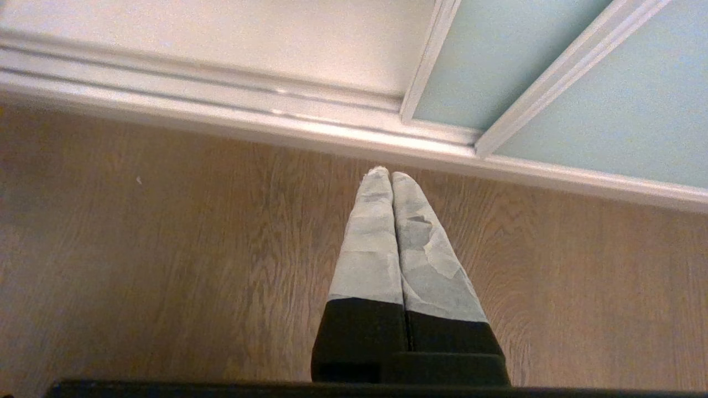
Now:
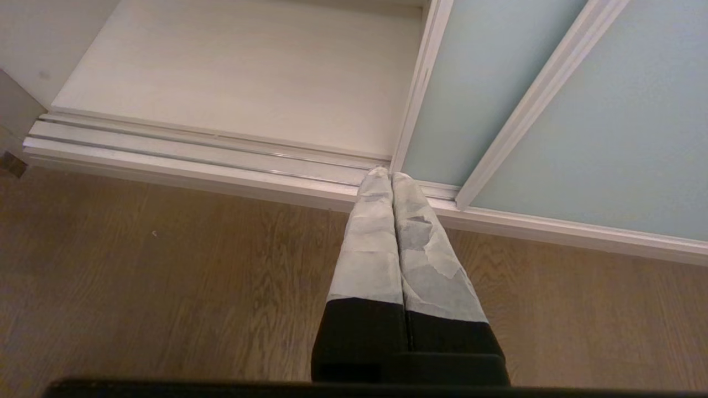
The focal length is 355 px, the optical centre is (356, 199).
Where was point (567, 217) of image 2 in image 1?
[602, 168]
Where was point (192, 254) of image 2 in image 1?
[182, 203]
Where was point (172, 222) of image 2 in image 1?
[157, 167]
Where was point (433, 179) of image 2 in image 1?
[452, 122]
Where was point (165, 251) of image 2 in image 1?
[152, 200]
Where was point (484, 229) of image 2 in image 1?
[504, 177]
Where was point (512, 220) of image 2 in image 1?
[538, 170]
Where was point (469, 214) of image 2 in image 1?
[489, 162]
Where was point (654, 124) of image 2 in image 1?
out of view
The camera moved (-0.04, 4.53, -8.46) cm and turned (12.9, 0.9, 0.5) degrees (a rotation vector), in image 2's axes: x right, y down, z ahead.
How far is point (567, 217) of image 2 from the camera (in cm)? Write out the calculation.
Match in image 1: (602, 168)
Lens distortion: small
With the camera's turn undone = (602, 168) rotated by (-12.9, -0.9, -0.5) degrees = (595, 246)
Shift in y = 246 - 217 = 29 px
Pixels from centre = 246 - 199 = 47 px
Depth = (focal length × move down - pixels from centre × move ahead) / shift = (355 × 4.53 - 47 × (-8.46)) / 29 = (1608.15 - (-397.62)) / 29 = 2005.77 / 29 = 69.2 cm
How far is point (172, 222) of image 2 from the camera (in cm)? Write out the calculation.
Match in image 1: (157, 167)
Lens distortion: small
With the camera's turn undone = (157, 167) rotated by (-12.9, -0.9, -0.5) degrees = (149, 249)
Shift in y = 249 - 222 = 27 px
Pixels from centre = 249 - 199 = 50 px
Depth = (focal length × move down - pixels from centre × move ahead) / shift = (355 × 4.53 - 50 × (-8.46)) / 27 = (1608.15 - (-423)) / 27 = 2031.15 / 27 = 75.2 cm
